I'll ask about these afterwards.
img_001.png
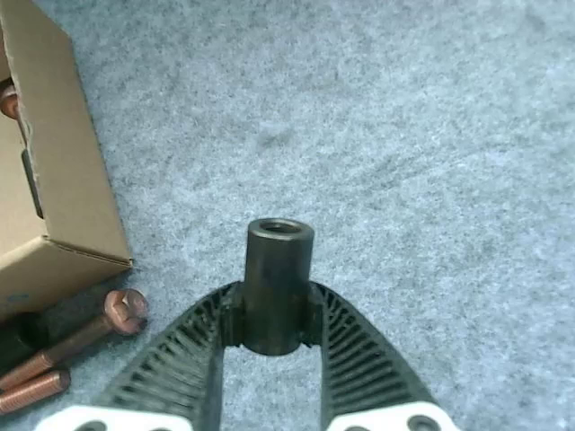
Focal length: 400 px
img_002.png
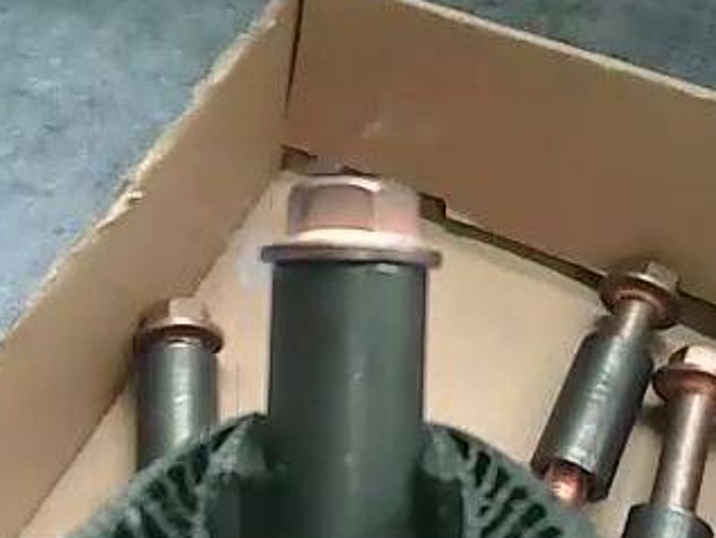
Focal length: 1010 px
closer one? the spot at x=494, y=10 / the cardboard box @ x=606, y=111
the cardboard box @ x=606, y=111

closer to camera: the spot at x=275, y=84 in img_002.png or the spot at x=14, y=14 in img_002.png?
the spot at x=275, y=84 in img_002.png

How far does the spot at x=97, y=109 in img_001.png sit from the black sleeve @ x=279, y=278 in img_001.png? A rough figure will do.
17 cm

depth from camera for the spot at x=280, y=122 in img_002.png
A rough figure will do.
27 cm

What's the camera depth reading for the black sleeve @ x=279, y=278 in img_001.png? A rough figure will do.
10 cm

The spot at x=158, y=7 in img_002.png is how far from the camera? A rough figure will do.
32 cm

